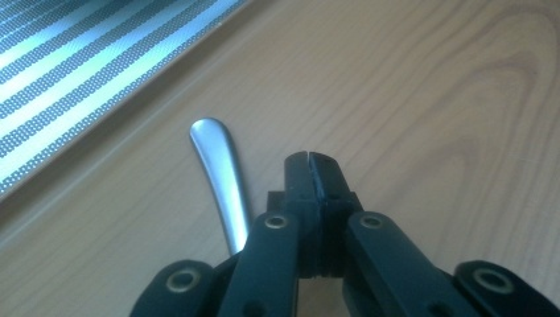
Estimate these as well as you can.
**Could you check if the metal utensil handle at (x=221, y=178) is closer to the camera than 6.1 centimeters? Reply YES or NO.**
NO

**What distance is the surface at (x=431, y=147) from the camera at, in cm? Reply in plain English.**
The distance from the camera to the surface at (x=431, y=147) is 13.9 centimeters.

**At what distance from the camera does the surface at (x=105, y=95) appear, in cm? Reply in plain English.**
In this image, the depth of the surface at (x=105, y=95) is roughly 15.8 centimeters.

**At what distance from the camera does the surface at (x=149, y=40) appear, in cm? Reply in plain English.**
Measured from the camera, the surface at (x=149, y=40) is 17.6 centimeters away.

**how far away is the surface at (x=48, y=221) from the camera in this shot
Measure in cm. Reply in plain English.**
The distance from the camera to the surface at (x=48, y=221) comes out to 12.4 centimeters.

